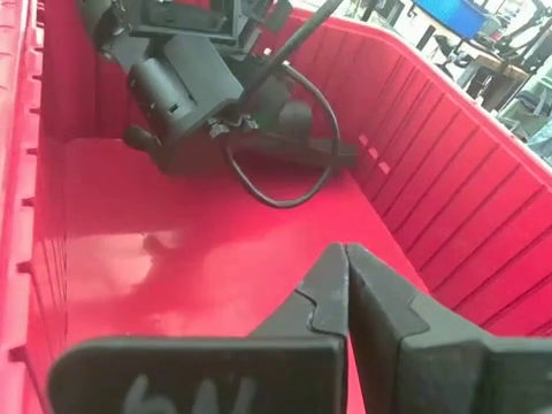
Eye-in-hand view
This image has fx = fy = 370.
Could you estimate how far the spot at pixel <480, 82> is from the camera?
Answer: 3.360 metres
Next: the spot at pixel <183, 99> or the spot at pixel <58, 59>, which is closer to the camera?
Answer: the spot at pixel <183, 99>
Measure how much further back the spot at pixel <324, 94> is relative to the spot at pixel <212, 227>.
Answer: 0.114 metres
